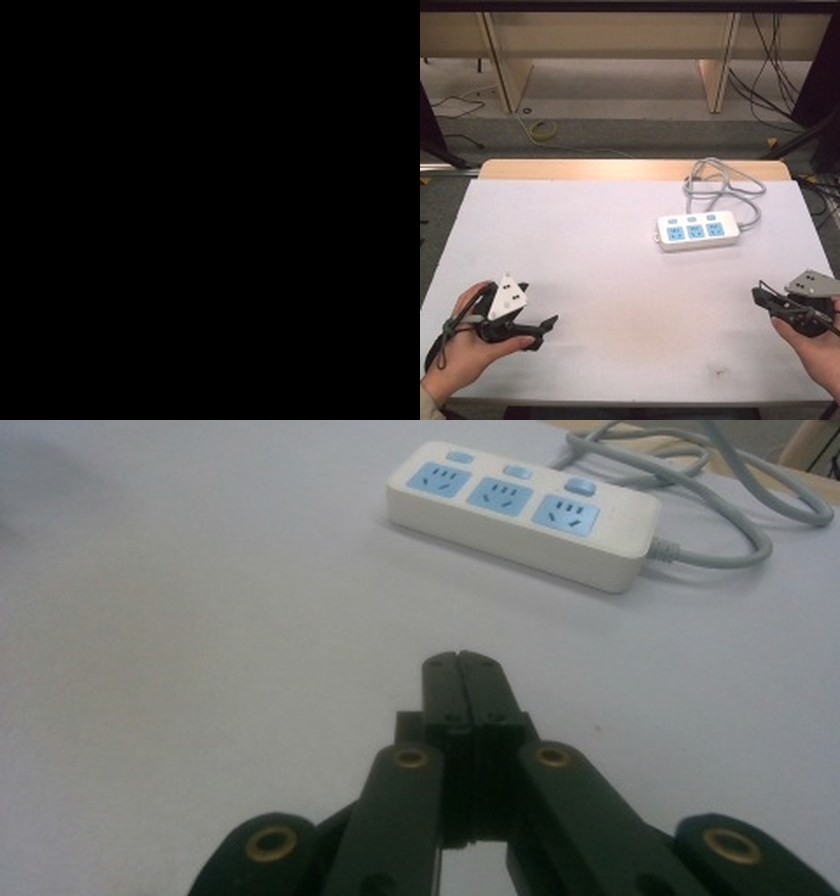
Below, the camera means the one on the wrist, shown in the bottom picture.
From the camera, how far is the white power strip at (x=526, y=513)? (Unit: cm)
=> about 25.7 cm
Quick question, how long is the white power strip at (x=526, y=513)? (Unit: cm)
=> about 16.0 cm
